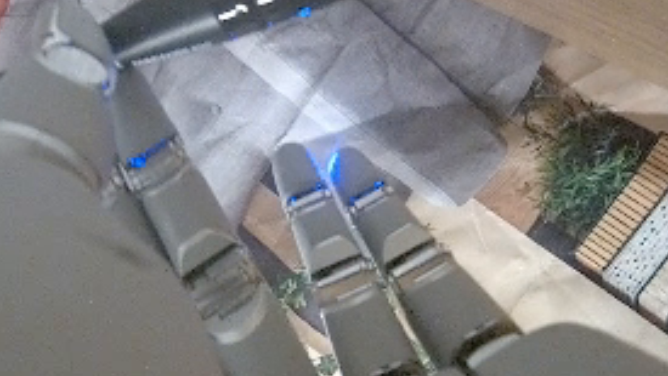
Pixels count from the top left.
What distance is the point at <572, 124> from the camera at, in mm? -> 511 millimetres
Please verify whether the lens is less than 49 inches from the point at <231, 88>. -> Yep
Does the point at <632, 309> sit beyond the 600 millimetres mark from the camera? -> Nope
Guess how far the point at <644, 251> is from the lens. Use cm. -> 48.6 centimetres
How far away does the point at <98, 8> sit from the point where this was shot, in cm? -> 67.6 centimetres
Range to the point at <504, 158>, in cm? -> 51.7 centimetres
